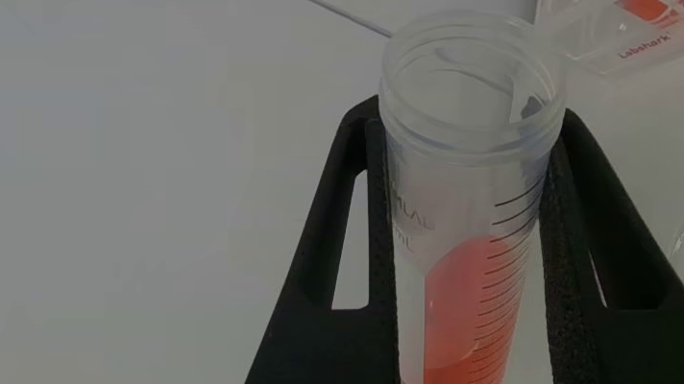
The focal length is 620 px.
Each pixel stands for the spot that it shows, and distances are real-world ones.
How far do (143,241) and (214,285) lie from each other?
0.049 m

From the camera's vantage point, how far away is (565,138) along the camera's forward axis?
0.112 m

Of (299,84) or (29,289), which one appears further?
(299,84)

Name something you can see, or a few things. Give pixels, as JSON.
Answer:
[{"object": "clear test tube", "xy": [471, 204]}]

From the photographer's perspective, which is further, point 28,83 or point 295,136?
point 295,136

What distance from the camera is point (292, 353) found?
0.076m

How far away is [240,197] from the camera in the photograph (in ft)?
1.325

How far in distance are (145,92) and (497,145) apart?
1.077ft

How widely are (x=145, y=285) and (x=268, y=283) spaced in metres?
0.073

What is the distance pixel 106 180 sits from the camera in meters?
0.374

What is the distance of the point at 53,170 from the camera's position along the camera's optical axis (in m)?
0.365

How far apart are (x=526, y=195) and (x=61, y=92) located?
33.1 centimetres

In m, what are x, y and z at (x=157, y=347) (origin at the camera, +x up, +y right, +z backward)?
(-0.086, -0.102, -0.369)

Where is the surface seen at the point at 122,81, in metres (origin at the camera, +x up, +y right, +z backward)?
(0.068, -0.132, -0.387)

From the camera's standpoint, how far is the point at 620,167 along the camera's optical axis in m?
0.387

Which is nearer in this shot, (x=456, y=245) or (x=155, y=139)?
(x=456, y=245)

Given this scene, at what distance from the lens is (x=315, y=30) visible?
1.461ft

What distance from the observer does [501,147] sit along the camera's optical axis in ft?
0.334
